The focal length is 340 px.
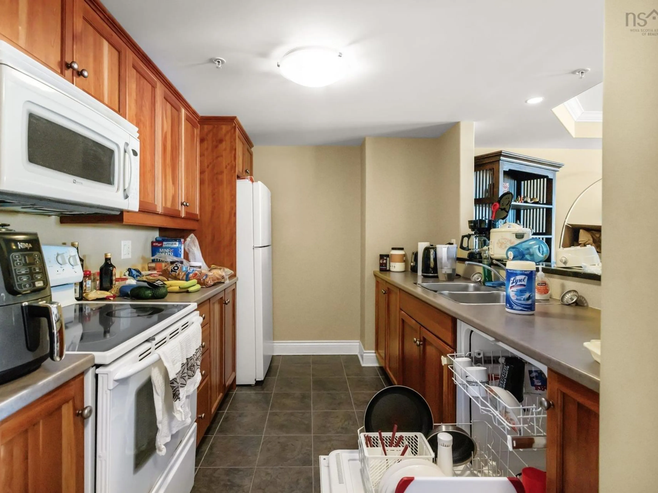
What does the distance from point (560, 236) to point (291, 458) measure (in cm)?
341

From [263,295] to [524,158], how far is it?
263cm

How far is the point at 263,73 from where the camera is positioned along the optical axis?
6.84 ft

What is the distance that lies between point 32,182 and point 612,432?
1.54m

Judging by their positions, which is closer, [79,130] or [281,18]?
[79,130]

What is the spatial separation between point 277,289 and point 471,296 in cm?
209

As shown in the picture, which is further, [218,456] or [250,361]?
[250,361]

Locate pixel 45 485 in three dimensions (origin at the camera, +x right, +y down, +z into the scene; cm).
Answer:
(-68, 57, 78)

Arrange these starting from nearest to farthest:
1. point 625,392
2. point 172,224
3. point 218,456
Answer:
point 625,392 → point 218,456 → point 172,224

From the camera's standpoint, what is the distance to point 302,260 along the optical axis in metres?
3.67

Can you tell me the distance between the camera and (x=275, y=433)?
2.12m

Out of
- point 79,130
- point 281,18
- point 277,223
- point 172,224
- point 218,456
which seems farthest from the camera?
point 277,223

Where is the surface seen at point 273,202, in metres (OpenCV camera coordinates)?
(-0.61, -0.48, 3.64)

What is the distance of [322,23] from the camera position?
1.62 m

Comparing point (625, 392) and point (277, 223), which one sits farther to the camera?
point (277, 223)

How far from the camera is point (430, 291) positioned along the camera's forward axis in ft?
6.77

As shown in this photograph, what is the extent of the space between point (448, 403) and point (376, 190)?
2268mm

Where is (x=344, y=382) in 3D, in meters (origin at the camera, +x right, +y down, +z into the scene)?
(0.13, 1.18, 2.91)

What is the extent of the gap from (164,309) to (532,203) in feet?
10.8

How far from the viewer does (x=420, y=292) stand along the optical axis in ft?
6.60

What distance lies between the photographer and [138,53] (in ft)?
5.78

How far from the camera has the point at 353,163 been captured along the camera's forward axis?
146 inches

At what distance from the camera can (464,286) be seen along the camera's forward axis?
2.53 m
